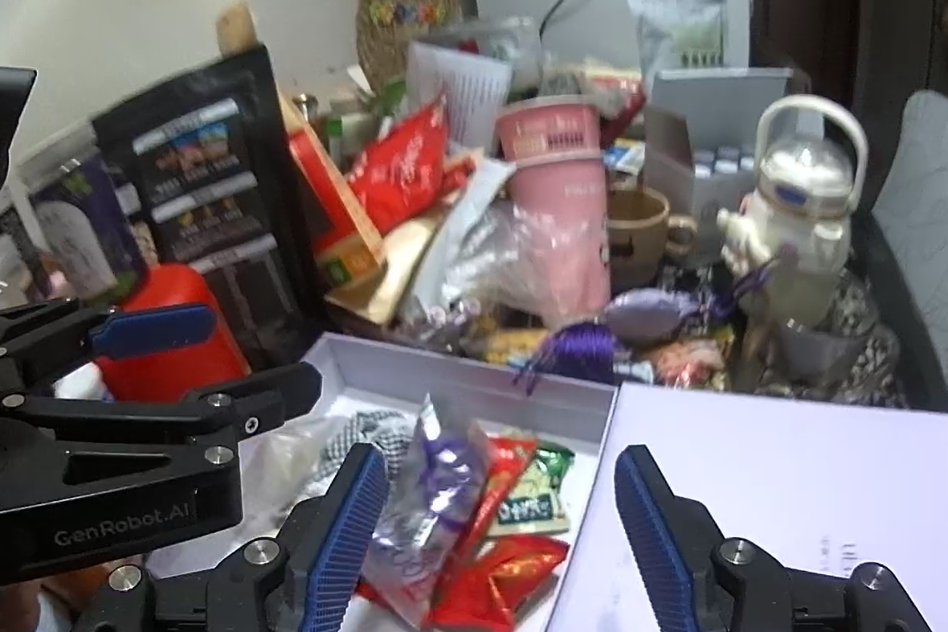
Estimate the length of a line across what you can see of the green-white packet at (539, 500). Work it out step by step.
Real size: about 3.6 cm
Edge pixels: (513, 487), (566, 513)
Size in the image = sqrt((566 - 513)^2 + (513 - 487)^2) = 59 px
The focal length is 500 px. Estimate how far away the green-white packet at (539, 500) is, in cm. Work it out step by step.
Distance from the camera = focal length * real size / size in the image = 500 * 3.6 / 59 = 30.5 cm
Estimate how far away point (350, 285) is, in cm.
35.1
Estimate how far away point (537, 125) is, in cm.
35.0
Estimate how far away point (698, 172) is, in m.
0.429
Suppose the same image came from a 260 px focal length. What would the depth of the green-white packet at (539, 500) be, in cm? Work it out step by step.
Distance from the camera = focal length * real size / size in the image = 260 * 3.6 / 59 = 15.9 cm
